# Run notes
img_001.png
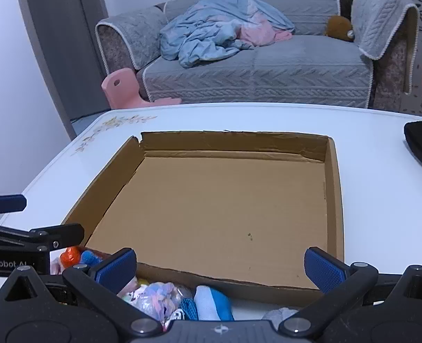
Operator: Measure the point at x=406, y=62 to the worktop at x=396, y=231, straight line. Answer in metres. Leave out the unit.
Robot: 1.097
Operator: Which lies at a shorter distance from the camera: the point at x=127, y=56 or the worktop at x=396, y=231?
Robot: worktop at x=396, y=231
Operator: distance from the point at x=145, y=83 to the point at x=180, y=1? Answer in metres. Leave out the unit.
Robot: 0.756
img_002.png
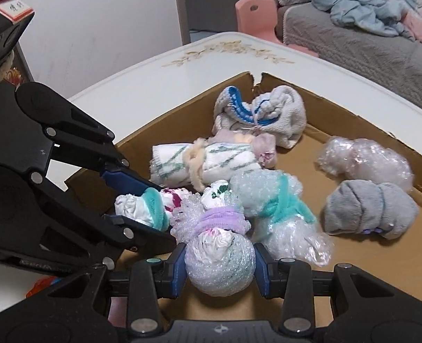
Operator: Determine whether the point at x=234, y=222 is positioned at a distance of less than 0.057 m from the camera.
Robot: no
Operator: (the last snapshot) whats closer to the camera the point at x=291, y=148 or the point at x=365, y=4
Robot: point at x=291, y=148
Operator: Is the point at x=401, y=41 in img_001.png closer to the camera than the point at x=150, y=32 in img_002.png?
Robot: yes
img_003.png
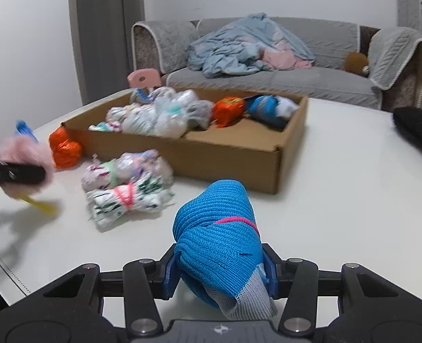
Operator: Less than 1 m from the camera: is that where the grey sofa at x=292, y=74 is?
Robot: no
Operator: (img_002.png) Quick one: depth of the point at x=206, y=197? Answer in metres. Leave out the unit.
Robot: 0.145
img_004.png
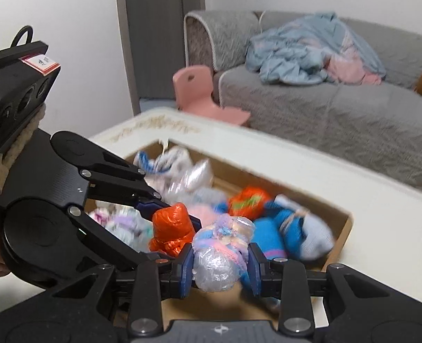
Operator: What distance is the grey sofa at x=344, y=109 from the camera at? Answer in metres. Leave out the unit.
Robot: 0.968
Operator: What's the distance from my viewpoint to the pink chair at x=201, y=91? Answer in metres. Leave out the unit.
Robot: 1.267
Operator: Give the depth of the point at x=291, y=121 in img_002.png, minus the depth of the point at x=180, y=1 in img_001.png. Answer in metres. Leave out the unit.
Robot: -1.291
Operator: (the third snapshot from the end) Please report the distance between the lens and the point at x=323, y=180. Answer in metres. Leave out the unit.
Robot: 0.217
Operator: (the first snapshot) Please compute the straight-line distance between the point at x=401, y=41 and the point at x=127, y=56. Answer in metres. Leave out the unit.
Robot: 1.365
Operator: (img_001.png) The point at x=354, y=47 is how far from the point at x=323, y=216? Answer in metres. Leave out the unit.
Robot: 1.236
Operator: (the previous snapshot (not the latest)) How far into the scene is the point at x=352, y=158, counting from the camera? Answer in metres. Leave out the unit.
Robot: 0.305
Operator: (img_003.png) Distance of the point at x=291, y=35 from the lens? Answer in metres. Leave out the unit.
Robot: 1.509
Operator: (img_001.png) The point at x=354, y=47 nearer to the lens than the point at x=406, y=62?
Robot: no
